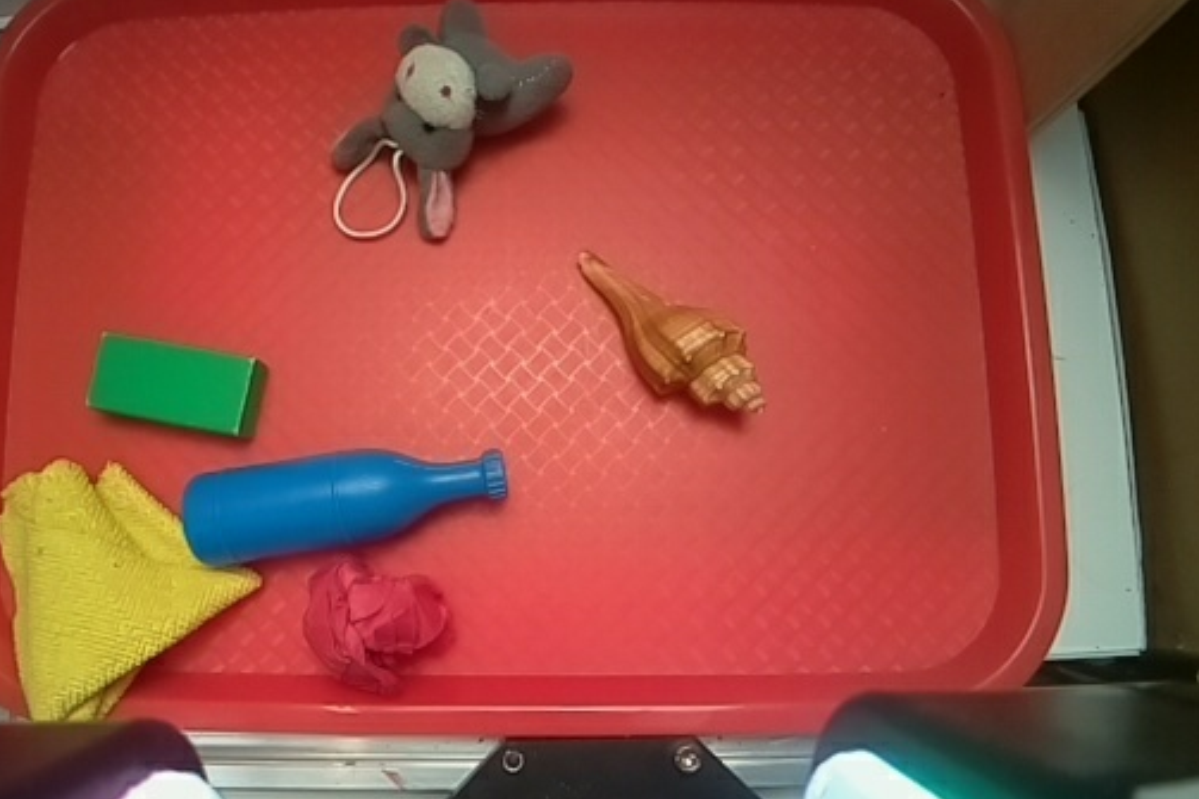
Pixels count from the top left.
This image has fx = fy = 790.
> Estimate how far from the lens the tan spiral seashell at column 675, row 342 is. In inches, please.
I'd say 11.8 inches.
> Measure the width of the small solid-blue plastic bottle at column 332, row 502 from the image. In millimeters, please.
It measures about 35 millimeters.
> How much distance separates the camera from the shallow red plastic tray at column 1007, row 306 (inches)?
12.2 inches from the camera.
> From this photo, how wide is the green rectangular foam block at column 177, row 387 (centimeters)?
Looks like 3.4 centimeters.
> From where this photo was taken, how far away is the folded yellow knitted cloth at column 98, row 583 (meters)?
Roughly 0.296 meters.
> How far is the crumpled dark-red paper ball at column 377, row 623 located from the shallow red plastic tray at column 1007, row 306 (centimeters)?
It's about 28.2 centimeters.
